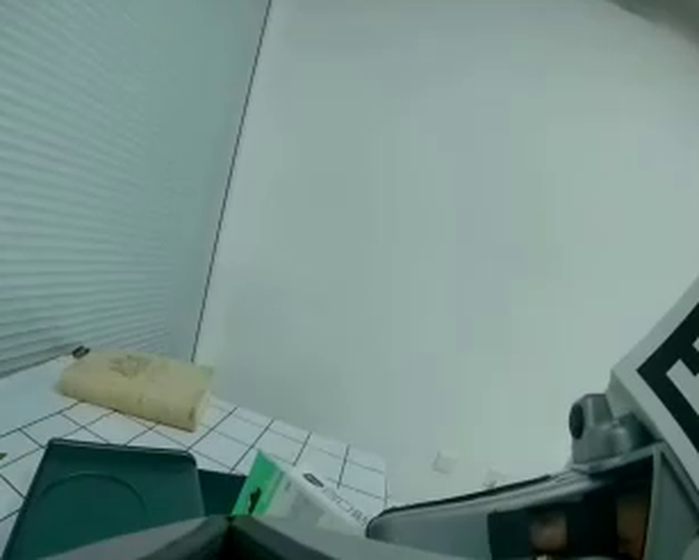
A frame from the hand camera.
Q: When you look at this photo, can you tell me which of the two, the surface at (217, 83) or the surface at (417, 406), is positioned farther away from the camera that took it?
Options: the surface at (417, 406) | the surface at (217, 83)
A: the surface at (417, 406)
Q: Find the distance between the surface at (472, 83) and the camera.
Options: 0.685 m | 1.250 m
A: 1.250 m
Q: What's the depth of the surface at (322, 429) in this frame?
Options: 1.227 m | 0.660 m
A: 1.227 m
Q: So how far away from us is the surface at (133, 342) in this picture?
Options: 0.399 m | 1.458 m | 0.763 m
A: 0.763 m
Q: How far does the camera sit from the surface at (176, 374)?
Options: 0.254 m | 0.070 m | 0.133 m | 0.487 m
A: 0.487 m
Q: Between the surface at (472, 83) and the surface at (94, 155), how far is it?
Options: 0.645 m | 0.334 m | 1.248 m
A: 1.248 m
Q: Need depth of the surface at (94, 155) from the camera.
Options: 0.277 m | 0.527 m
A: 0.527 m
